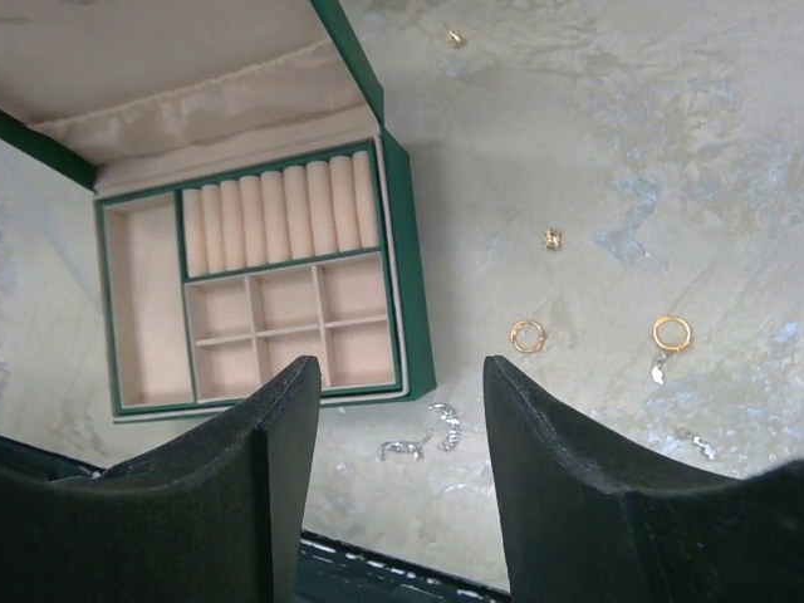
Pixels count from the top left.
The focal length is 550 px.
Query: When swapping the charm at pixel (401, 446) and the box lid at pixel (138, 78), which object travels toward the left of the frame: the box lid at pixel (138, 78) or the charm at pixel (401, 446)?
Result: the charm
Query: If the robot collected items in top-down order as shown in the photo, which of the charm at pixel (401, 446) or the box lid at pixel (138, 78) would be collected earlier?
Result: the box lid
Query: If you pull the green box at pixel (197, 106) toward the centre of the photo, on which side of it are you, left or right?
Result: right
Query: Which direction, left or right, would the box lid at pixel (138, 78) need to go to end up on the other side of the charm at pixel (401, 446) as seen by the camera?
Result: right
